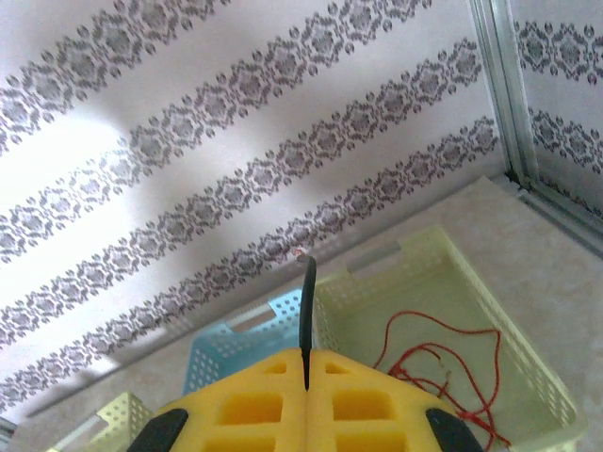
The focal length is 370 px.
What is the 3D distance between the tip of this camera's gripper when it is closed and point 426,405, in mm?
36

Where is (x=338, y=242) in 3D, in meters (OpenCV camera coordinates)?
(0.070, 0.024, 0.703)

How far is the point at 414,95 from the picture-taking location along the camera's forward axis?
57.5cm

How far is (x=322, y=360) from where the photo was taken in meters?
0.08

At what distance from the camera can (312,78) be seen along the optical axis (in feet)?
1.78

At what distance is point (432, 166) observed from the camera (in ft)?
2.12

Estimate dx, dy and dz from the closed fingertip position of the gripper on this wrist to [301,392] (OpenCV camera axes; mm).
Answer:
(-1, -5, -24)

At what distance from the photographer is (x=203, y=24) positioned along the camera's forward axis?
48.7cm

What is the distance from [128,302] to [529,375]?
657mm

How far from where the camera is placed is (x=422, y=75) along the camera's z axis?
561mm

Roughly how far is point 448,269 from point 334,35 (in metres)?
0.37

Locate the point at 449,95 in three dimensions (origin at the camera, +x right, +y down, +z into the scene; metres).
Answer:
(0.234, -0.213, 0.582)

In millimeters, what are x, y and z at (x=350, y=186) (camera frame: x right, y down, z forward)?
(84, -75, 645)

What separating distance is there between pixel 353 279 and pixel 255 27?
37.5 cm

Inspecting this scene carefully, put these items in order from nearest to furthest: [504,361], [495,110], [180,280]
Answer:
[504,361], [495,110], [180,280]

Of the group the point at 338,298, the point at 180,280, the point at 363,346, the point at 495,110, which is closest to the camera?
the point at 363,346

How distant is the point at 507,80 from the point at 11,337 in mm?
987

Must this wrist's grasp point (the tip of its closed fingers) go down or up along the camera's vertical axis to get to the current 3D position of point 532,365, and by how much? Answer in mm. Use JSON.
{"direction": "down", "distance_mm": 96}

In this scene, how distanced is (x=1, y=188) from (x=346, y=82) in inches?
21.56

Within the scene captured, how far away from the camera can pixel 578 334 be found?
0.40m

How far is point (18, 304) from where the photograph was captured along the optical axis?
673 mm

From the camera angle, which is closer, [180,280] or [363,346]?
[363,346]

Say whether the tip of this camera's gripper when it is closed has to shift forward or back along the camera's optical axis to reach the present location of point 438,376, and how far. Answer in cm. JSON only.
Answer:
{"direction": "forward", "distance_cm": 34.7}

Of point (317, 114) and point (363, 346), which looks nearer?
point (363, 346)

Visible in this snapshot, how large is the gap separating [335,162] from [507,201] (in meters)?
0.28

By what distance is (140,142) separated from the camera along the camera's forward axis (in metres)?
0.56

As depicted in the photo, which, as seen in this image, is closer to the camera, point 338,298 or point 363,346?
point 363,346
